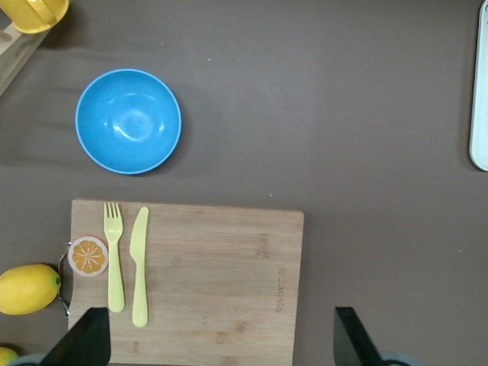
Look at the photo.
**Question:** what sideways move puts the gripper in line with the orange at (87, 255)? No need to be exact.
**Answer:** 21cm left

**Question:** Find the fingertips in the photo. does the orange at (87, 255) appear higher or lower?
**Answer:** Higher

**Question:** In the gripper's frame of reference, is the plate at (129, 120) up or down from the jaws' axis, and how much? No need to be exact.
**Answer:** 10cm up

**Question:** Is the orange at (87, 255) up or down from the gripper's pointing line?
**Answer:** Down

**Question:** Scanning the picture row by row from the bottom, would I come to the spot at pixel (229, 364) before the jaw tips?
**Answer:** Yes

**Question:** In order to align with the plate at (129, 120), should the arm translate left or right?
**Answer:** Left

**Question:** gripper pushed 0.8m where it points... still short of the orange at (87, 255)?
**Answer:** No

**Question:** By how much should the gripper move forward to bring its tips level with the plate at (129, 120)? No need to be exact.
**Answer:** 37cm

